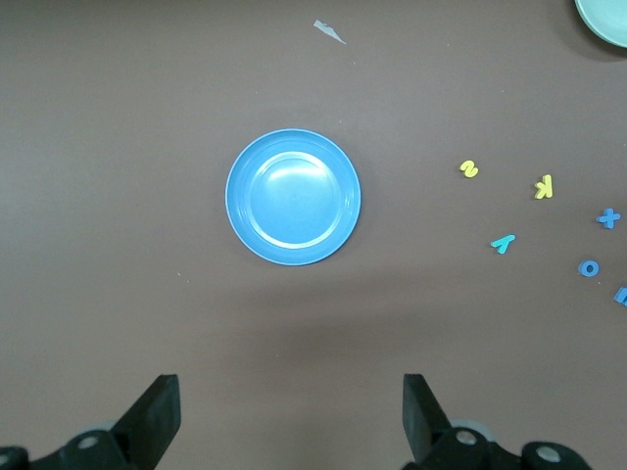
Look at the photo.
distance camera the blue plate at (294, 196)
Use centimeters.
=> approximately 56.8 cm
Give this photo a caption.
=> A blue plate sits on a grey-brown surface with small colourful letters and symbols scattered to its right.
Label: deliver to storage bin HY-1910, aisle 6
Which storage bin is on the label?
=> The label gives storage bin HY-1910.
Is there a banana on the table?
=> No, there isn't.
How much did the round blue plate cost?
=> The photo doesn't show what the plate cost, so I can't tell.
